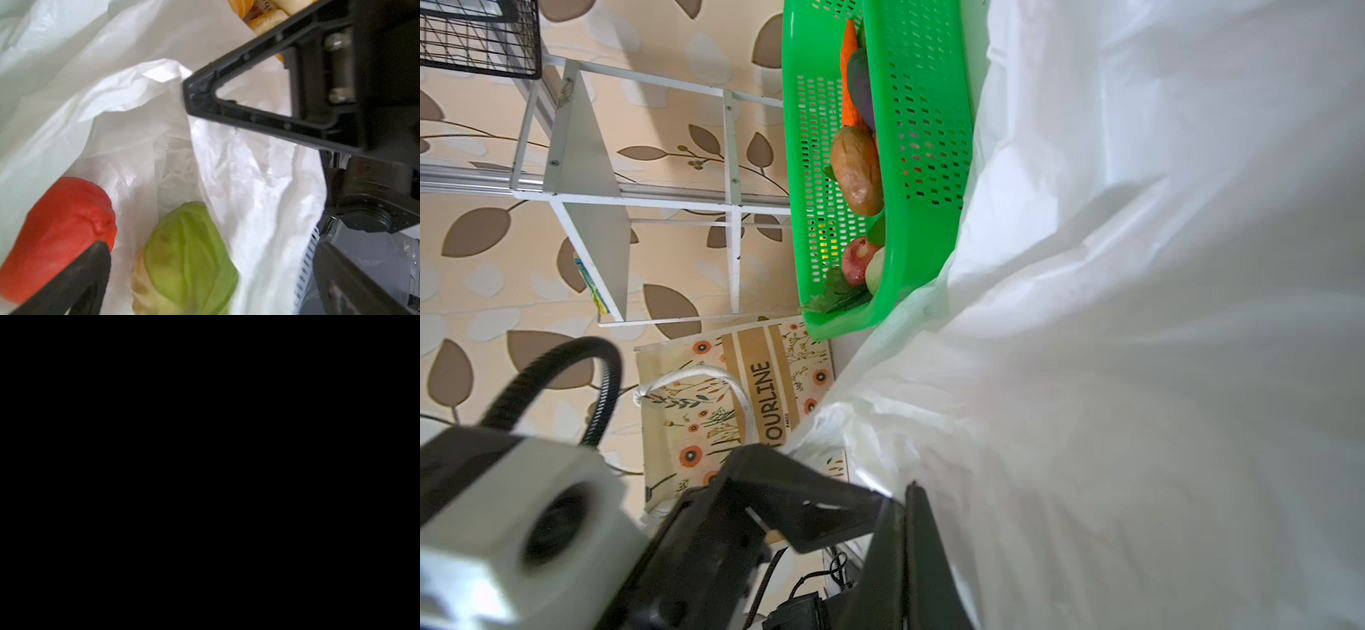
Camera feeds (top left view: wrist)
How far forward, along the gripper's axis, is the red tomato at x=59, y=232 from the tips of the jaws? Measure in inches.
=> 1.1 in
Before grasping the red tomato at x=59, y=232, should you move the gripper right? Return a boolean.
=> False
